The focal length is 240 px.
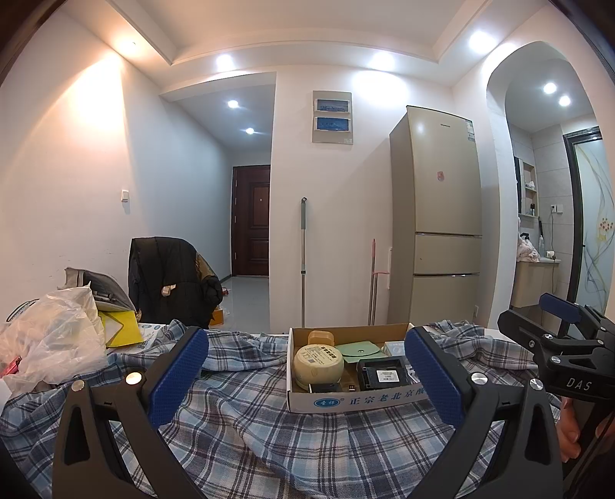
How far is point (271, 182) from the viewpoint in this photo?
5.687 feet

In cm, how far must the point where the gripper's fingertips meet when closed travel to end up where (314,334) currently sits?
24.6

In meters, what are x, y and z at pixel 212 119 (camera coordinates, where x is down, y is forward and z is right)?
(-1.911, 2.642, -1.300)

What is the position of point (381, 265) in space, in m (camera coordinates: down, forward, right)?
(0.048, 1.756, 0.567)

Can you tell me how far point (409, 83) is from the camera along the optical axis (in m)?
1.565

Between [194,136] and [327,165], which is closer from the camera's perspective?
[327,165]

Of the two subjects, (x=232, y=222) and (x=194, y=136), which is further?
(x=232, y=222)

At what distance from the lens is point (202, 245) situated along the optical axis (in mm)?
3226

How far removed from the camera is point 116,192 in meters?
1.393

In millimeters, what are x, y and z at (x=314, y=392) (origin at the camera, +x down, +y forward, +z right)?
(163, 256, 9)

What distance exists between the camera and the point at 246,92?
2025mm

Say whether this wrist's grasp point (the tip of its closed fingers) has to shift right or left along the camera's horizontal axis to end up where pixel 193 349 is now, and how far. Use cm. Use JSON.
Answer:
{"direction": "left", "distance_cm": 5.0}

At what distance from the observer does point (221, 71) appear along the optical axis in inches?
62.19

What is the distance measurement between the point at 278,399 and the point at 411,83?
95.90 inches

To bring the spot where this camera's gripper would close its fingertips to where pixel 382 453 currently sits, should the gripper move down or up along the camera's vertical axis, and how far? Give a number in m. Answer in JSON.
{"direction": "down", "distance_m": 0.172}

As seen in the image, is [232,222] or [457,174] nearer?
[457,174]

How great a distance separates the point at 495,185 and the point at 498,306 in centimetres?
91.9

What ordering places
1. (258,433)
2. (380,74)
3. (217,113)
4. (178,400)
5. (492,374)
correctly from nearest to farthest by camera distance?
(178,400) < (258,433) < (492,374) < (380,74) < (217,113)

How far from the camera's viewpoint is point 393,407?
256 mm

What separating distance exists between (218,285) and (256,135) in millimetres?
2872

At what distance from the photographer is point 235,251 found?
173.83 inches

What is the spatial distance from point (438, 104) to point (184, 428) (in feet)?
8.287

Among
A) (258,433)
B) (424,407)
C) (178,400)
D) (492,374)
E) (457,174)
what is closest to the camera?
(178,400)

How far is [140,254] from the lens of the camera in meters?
1.206

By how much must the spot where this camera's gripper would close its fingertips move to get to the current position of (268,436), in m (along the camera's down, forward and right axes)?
(0.166, 0.079, -0.044)

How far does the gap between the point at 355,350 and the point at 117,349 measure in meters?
0.423

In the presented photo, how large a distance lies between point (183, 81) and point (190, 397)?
8.577 feet
